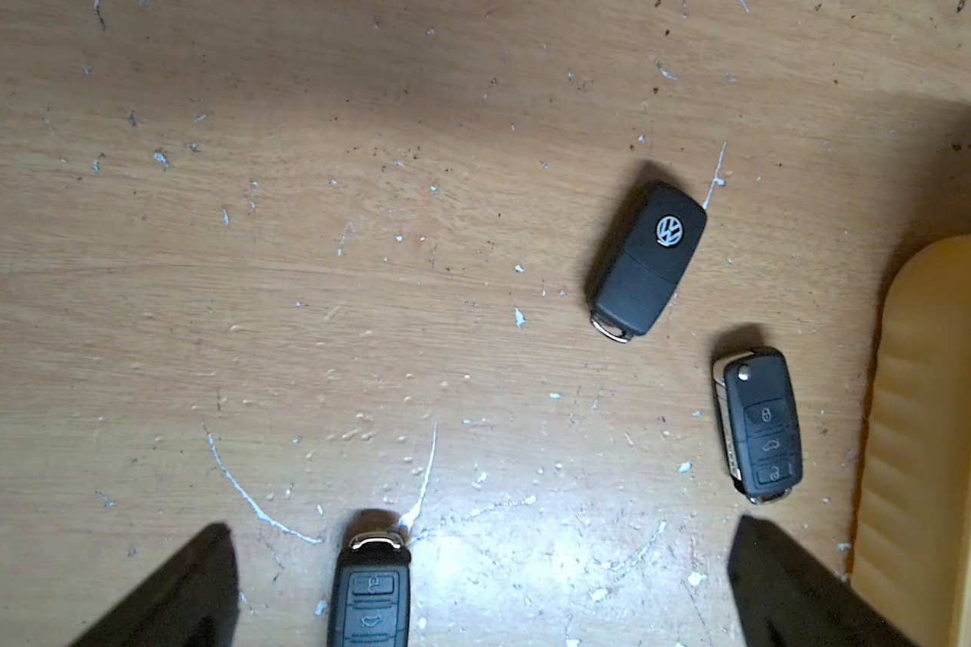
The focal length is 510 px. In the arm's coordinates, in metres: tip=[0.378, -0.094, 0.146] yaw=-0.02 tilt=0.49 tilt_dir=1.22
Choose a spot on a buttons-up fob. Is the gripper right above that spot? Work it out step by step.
Buttons-up fob: at (370, 617)
Where the gripper would land: (426, 372)
Offset right in the picture ≈ -0.025 m
Offset up in the picture ≈ -0.093 m
Picture right, in the arm's axes = (cos(yaw), sin(yaw)) = (cos(-0.02), sin(-0.02)) = (1.000, -0.020)
Picture up, in the arm's axes = (-sin(yaw), cos(yaw)) = (0.020, 1.000)
Move = offset right × picture right + offset up × picture up = -0.025 × (1.000, -0.020) + (-0.093) × (0.020, 1.000) = (-0.027, -0.092) m
Target = tip + move = (0.378, -0.094) + (-0.027, -0.092) = (0.351, -0.186) m
Distance to move = √((-0.027)² + (-0.092)²) = 0.096 m
Lined up (within 0.02 m)? 0.096 ≥ 0.02, so no
